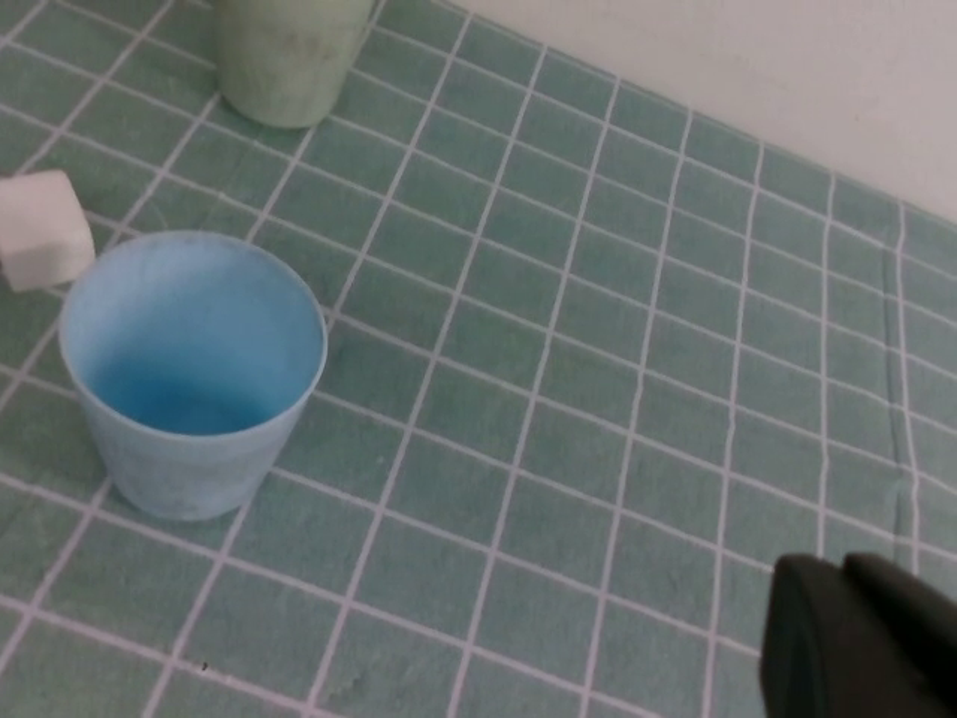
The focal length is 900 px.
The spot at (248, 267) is 82 mm above the tabletop.
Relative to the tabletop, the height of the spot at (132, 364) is 34 mm.
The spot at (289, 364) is 59 mm above the tabletop.
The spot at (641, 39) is 27 mm above the tabletop.
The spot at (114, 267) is 83 mm above the tabletop.
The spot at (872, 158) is 15 mm above the tabletop.
